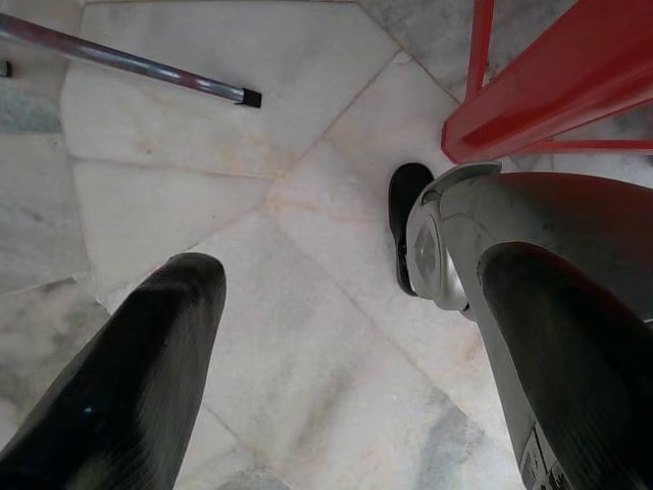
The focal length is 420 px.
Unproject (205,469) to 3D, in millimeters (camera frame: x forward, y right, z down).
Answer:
(688, -209, 371)

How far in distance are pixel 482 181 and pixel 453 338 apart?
432 mm

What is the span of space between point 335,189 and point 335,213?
36 mm

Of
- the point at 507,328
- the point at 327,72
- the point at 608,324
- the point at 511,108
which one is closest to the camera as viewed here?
the point at 608,324

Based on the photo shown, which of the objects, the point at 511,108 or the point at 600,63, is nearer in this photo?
the point at 600,63

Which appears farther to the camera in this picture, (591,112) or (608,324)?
(591,112)

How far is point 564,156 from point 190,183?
54.6 cm

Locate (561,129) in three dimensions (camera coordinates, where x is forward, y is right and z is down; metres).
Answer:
(0.342, 0.190, -0.096)

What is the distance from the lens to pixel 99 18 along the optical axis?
61.0 cm

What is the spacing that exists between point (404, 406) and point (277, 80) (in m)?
0.531

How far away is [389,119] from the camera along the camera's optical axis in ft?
1.965

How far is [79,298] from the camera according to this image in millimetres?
662

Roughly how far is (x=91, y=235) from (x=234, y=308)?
0.250 m

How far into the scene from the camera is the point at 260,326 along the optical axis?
0.653 meters

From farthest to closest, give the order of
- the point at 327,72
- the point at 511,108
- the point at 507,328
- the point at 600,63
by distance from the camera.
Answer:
1. the point at 327,72
2. the point at 511,108
3. the point at 600,63
4. the point at 507,328

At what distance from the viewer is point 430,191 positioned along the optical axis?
0.348m

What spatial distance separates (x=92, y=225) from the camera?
2.107 ft

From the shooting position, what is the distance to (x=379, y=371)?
25.54 inches

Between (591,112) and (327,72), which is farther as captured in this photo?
(327,72)

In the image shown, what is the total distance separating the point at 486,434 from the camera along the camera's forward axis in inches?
25.45

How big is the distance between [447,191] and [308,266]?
355 mm

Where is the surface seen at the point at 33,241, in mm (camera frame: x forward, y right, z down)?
(654, -472, -7)

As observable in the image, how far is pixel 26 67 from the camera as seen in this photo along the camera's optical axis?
0.615 m
